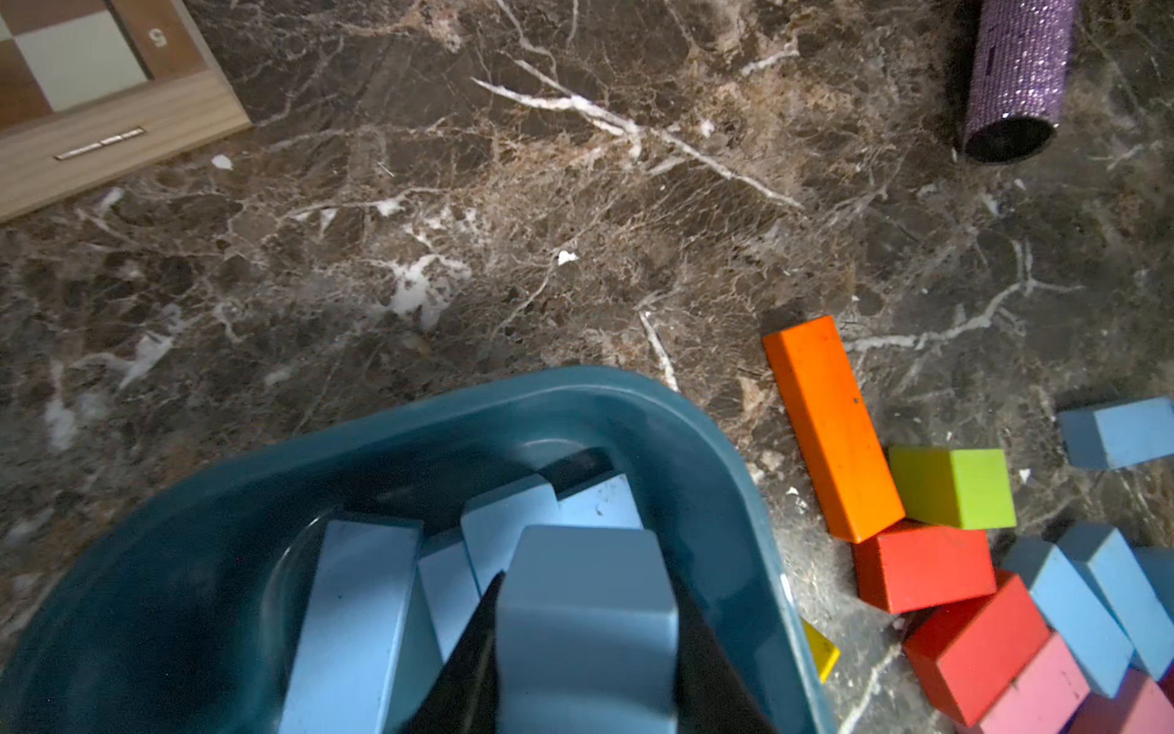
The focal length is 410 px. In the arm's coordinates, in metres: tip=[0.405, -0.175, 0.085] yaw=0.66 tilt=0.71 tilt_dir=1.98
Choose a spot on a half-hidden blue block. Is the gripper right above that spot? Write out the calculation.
Half-hidden blue block: pixel (1066, 600)
Spot straight below the gripper: (577, 588)
Error right in the picture ≈ 0.242 m
Error up in the picture ≈ -0.034 m
Picture right, in the arm's axes = (cos(yaw), sin(yaw)) = (cos(0.66), sin(0.66)) = (0.790, 0.613)
Picture up, in the arm's axes = (-sin(yaw), cos(yaw)) = (-0.613, 0.790)
Move = error right × picture right + error up × picture up = 0.242 × (0.790, 0.613) + (-0.034) × (-0.613, 0.790) = (0.212, 0.121) m
Target = tip + move = (0.405, -0.175) + (0.212, 0.121) = (0.617, -0.054) m
Distance to move = √(0.212² + 0.121²) = 0.244 m
Lined up (within 0.02 m)? 0.244 ≥ 0.02, so no
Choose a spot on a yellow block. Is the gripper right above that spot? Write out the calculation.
Yellow block: pixel (825, 653)
Spot straight below the gripper: (577, 588)
Error right in the picture ≈ 0.100 m
Error up in the picture ≈ -0.037 m
Picture right, in the arm's axes = (cos(yaw), sin(yaw)) = (cos(0.66), sin(0.66)) = (0.790, 0.613)
Picture up, in the arm's axes = (-sin(yaw), cos(yaw)) = (-0.613, 0.790)
Move = error right × picture right + error up × picture up = 0.100 × (0.790, 0.613) + (-0.037) × (-0.613, 0.790) = (0.102, 0.032) m
Target = tip + move = (0.405, -0.175) + (0.102, 0.032) = (0.507, -0.143) m
Distance to move = √(0.102² + 0.032²) = 0.107 m
Lined up (within 0.02 m)? 0.107 ≥ 0.02, so no
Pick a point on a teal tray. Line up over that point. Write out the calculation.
Teal tray: pixel (161, 638)
Spot straight below the gripper: (577, 588)
Error right in the picture ≈ -0.098 m
Error up in the picture ≈ -0.012 m
Picture right, in the arm's axes = (cos(yaw), sin(yaw)) = (cos(0.66), sin(0.66)) = (0.790, 0.613)
Picture up, in the arm's axes = (-sin(yaw), cos(yaw)) = (-0.613, 0.790)
Move = error right × picture right + error up × picture up = -0.098 × (0.790, 0.613) + (-0.012) × (-0.613, 0.790) = (-0.070, -0.070) m
Target = tip + move = (0.405, -0.175) + (-0.070, -0.070) = (0.335, -0.245) m
Distance to move = √((-0.070)² + (-0.070)²) = 0.099 m
Lined up to begin with (within 0.02 m)? 0.099 ≥ 0.02, so no
